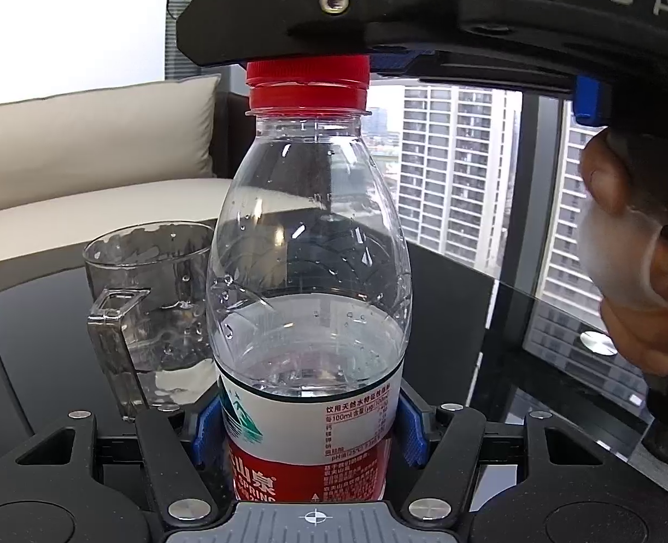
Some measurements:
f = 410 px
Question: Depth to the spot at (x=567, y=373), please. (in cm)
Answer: 28.4 centimeters

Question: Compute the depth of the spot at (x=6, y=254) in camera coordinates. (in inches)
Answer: 24.2 inches

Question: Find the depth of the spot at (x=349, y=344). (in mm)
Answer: 100 millimeters

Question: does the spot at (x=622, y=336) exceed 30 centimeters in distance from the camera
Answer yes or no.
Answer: no

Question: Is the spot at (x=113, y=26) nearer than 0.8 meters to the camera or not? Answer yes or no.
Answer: no

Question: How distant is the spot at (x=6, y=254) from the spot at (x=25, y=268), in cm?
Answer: 24.2 centimeters

